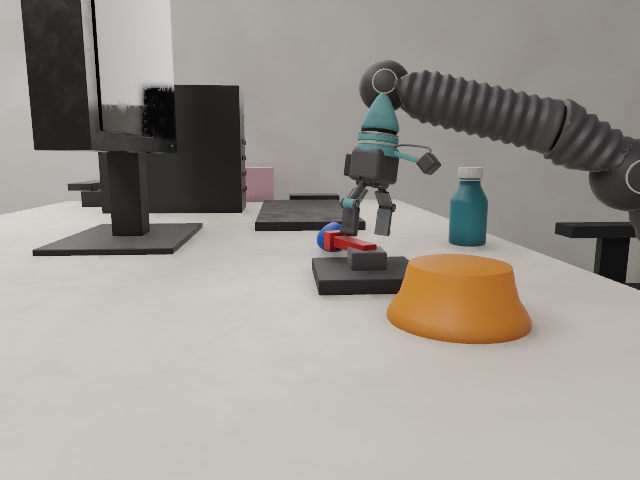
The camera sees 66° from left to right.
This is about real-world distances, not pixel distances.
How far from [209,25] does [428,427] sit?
2.003 meters

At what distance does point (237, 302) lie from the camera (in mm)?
594

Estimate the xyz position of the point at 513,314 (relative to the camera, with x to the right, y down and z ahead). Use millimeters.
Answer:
(188, 72, 482)

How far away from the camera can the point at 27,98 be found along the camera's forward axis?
6.509 feet

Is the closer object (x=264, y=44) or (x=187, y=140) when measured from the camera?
(x=187, y=140)

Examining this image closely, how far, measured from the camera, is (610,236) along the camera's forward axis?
1.629m

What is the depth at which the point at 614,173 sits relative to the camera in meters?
0.703

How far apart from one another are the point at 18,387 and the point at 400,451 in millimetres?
287

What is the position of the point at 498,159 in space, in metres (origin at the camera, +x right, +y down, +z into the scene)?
(0.778, -0.351, 2.169)

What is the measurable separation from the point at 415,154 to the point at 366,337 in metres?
1.760

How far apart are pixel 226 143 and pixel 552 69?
4.869 ft

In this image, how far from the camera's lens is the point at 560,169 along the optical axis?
2197 millimetres

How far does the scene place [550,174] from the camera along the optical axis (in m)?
2.198

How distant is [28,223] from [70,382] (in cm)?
107.7

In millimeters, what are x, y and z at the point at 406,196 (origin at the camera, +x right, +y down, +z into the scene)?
(377, -189, 2165)

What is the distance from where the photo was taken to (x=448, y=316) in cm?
47.4

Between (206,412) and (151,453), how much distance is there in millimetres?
52

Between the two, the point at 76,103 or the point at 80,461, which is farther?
the point at 76,103

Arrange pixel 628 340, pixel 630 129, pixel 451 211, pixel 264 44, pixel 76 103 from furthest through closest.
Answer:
pixel 630 129 > pixel 264 44 > pixel 451 211 > pixel 76 103 > pixel 628 340

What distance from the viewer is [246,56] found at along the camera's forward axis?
6.628ft

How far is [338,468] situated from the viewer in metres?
0.278

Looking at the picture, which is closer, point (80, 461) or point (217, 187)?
point (80, 461)

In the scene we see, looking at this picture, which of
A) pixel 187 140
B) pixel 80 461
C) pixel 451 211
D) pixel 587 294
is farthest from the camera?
pixel 187 140
